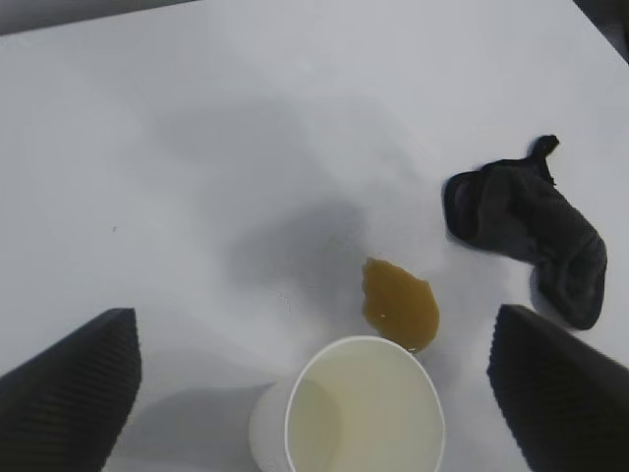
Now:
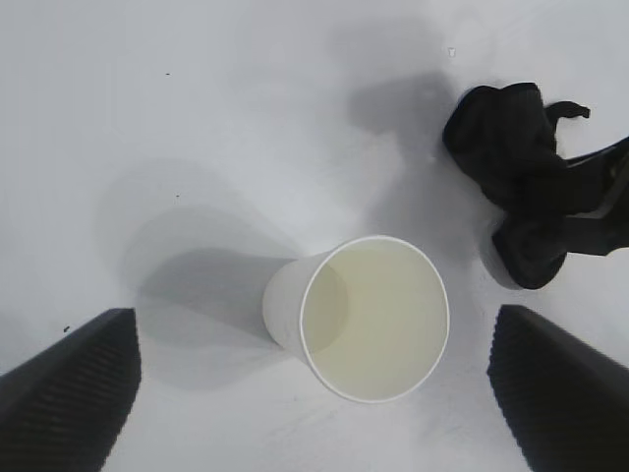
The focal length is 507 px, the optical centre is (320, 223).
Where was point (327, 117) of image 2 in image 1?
[280, 235]
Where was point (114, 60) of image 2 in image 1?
[64, 225]
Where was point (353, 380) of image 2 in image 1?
out of view
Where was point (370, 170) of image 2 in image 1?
[332, 277]
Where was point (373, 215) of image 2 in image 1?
[346, 320]
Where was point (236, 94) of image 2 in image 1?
[188, 232]
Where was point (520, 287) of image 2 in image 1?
hidden
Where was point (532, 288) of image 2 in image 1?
hidden
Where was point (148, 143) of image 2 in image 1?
[107, 296]
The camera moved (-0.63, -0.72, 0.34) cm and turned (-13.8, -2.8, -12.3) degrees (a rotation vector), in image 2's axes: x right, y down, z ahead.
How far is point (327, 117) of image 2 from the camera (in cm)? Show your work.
Match in image 1: (280, 235)
Lens distortion: small
With the camera's turn undone = (280, 235) rotated by (13.8, 2.8, 12.3) degrees = (316, 106)
Parallax in x = 316 − 327 = -11 px
Pixels from centre = 316 − 320 = -4 px
Depth = (focal length × move right − pixels from centre × move ahead) ÷ parallax = (507 × (-0.63) − (-4) × 0.34) ÷ (-11) = (-319.41 − (-1.36)) ÷ (-11) = -318.05 ÷ (-11) = 28.9 cm
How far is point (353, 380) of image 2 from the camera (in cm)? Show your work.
Match in image 1: out of view, so can't triangulate
Depth by eye ≈ 23.0 cm
